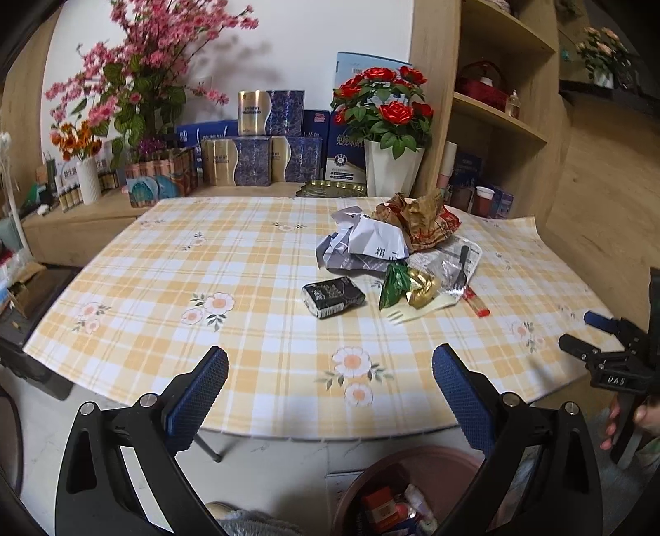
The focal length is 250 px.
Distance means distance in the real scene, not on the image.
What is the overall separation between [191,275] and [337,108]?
68.5cm

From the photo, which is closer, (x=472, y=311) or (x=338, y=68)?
(x=472, y=311)

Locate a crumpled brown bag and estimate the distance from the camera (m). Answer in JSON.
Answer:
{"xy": [421, 221], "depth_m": 0.372}

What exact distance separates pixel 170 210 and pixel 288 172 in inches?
17.08

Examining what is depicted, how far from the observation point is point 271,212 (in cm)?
52.9

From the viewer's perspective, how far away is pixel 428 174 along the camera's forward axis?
64.0cm

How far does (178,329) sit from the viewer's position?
0.817 ft

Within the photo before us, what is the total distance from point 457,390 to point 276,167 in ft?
2.829

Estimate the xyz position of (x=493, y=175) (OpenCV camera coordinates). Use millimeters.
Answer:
(699, -416, 850)

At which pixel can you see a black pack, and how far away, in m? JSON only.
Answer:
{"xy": [333, 297], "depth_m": 0.294}

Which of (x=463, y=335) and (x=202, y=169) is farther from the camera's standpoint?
(x=202, y=169)

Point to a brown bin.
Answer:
(413, 495)

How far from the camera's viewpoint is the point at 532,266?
0.474m

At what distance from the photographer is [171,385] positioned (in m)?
0.071

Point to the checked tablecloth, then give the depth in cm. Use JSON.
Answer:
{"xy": [248, 264], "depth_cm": 36.6}

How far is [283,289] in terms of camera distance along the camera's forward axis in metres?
0.327

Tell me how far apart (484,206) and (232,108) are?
1.003 meters

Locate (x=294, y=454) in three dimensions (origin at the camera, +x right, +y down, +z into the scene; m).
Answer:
(-0.088, 0.473, 0.542)

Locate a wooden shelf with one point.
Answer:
(495, 124)

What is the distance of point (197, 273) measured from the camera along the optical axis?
335 mm

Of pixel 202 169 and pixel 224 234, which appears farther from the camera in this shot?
pixel 202 169

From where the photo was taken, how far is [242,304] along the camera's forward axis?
29.6cm

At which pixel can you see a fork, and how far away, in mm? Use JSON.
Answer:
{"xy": [463, 259], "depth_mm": 381}
